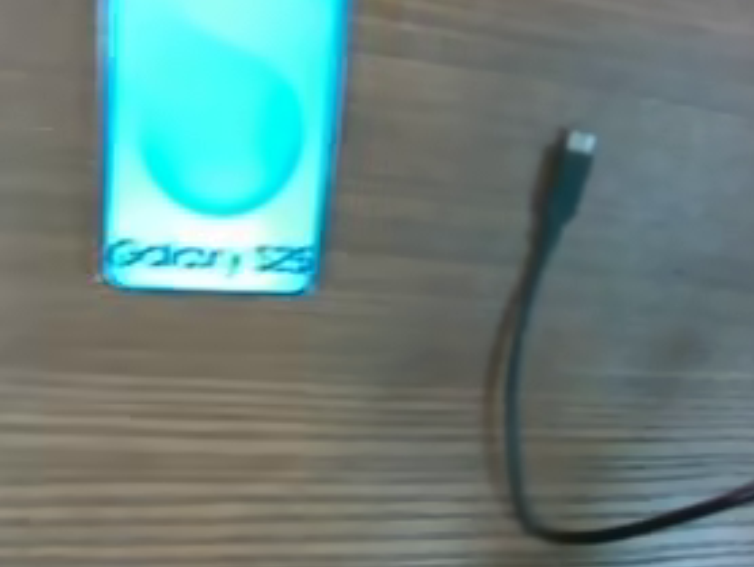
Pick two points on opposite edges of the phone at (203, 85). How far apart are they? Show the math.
Real size ≈ 7.1 cm
Edges: (104, 83), (340, 89)
Size in the image = √((340 − 104)² + (89 − 83)²) = 236 px
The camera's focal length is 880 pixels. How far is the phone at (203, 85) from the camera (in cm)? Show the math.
Distance = focal length × real size / size in the image = 880 × 7.1 / 236 = 26.5 cm
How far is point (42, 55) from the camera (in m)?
0.256
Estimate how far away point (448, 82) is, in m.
0.286
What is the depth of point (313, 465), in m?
0.327
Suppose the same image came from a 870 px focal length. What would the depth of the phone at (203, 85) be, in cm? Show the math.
Distance = focal length × real size / size in the image = 870 × 7.1 / 236 = 26.2 cm
